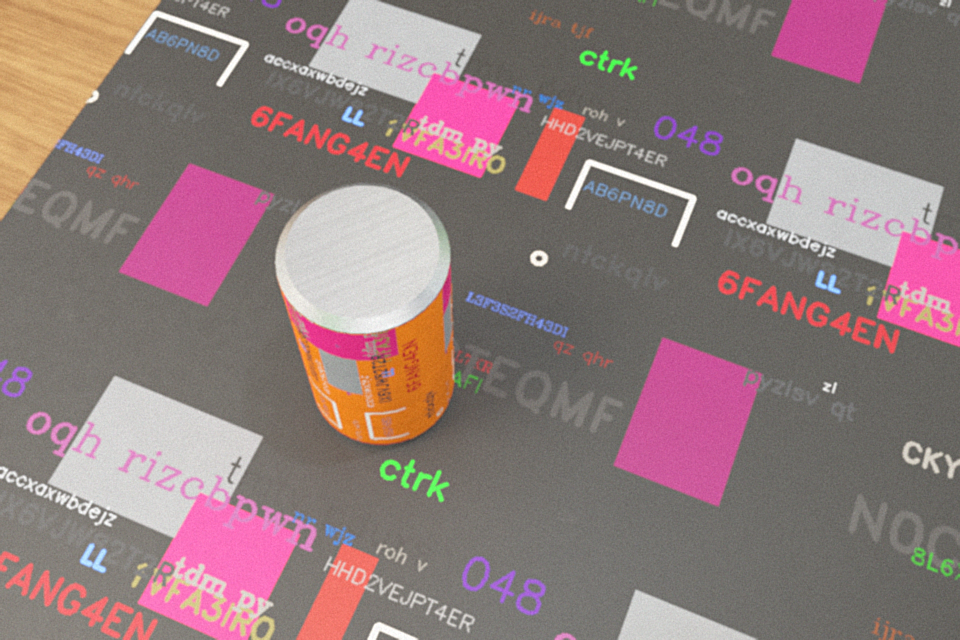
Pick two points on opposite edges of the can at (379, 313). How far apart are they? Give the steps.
Real span ≈ 6.3 cm
Opposite edges: (290, 316), (451, 311)
Span in pixels = √((451 - 290)² + (316 - 311)²) = 161 px
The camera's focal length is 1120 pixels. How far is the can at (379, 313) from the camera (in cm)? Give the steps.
Depth = focal length × real span / span in pixels = 1120 × 6.3 / 161 = 43.8 cm
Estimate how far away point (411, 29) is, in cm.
62.9
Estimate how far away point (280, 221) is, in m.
0.570
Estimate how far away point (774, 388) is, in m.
0.530
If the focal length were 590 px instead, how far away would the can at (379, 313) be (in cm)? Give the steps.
Depth = focal length × real span / span in pixels = 590 × 6.3 / 161 = 23.1 cm
